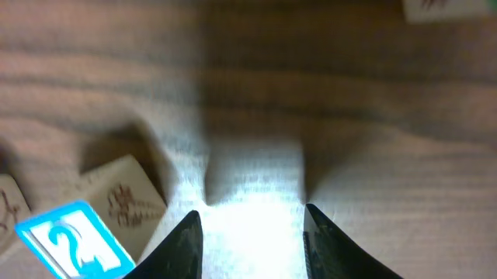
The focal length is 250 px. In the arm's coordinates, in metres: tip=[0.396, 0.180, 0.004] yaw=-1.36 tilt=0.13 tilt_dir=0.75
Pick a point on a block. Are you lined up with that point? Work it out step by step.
Block: at (87, 237)
Spot straight below the gripper: (247, 212)
Offset right in the image ≈ -0.048 m
Offset up in the image ≈ 0.008 m (measured parallel to the ground, though from here the point appears below the landing spot)
Image right, in the arm's axes = (cos(yaw), sin(yaw)) = (cos(-1.36), sin(-1.36)) = (0.209, -0.978)
Image up, in the arm's axes = (-sin(yaw), cos(yaw)) = (0.978, 0.209)
Move = offset right · image right + offset up · image up = -0.048 · (0.209, -0.978) + 0.008 · (0.978, 0.209) = (-0.002, 0.049) m
Target = tip + move = (0.396, 0.180) + (-0.002, 0.049) = (0.394, 0.229) m
Length of the move = √((-0.002)² + 0.049²) = 0.049 m
Lined up (within 0.02 m)? 0.049 ≥ 0.02, so no
